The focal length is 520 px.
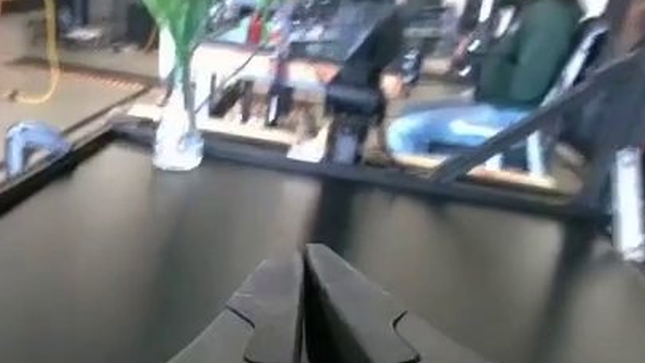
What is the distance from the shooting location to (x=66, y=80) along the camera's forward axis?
4.355 meters

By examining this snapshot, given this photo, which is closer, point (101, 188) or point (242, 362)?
point (242, 362)

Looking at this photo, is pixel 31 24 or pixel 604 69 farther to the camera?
pixel 31 24

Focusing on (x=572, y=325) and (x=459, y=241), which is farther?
(x=459, y=241)

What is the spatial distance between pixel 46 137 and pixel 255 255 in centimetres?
34.1

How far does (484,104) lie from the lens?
2.173 m

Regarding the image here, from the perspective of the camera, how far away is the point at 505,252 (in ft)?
2.106

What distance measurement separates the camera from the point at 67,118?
348.9 centimetres

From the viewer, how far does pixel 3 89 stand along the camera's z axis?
379.0 cm

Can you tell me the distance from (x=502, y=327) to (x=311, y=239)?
0.210 meters

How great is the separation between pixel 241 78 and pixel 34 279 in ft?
4.899

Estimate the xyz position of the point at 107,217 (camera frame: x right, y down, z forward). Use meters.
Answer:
(-0.239, 0.040, 0.549)

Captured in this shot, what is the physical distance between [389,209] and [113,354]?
424mm

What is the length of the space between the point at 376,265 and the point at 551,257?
23.4 centimetres

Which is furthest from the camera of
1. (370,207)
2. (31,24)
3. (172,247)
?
(31,24)

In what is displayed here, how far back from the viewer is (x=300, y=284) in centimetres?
8.4

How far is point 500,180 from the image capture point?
842 mm

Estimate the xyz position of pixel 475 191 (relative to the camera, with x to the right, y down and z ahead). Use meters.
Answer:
(0.219, 0.015, 0.786)

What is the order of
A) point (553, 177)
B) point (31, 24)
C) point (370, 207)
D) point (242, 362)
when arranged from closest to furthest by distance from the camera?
point (242, 362), point (370, 207), point (553, 177), point (31, 24)

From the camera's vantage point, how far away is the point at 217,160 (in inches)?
30.31

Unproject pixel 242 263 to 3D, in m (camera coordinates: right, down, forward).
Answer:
(-0.081, 0.082, 0.512)

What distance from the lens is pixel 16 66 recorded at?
4.442 m

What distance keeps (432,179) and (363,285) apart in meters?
0.714
